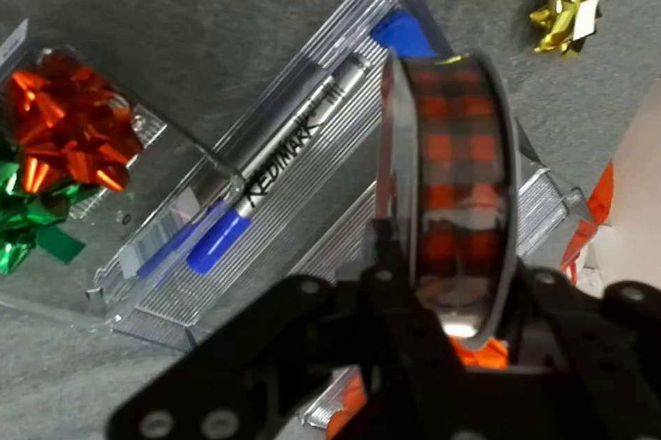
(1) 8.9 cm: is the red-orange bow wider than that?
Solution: No
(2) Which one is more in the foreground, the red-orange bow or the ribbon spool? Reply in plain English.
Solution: Between the red-orange bow and the ribbon spool, the one more in the foreground is the ribbon spool.
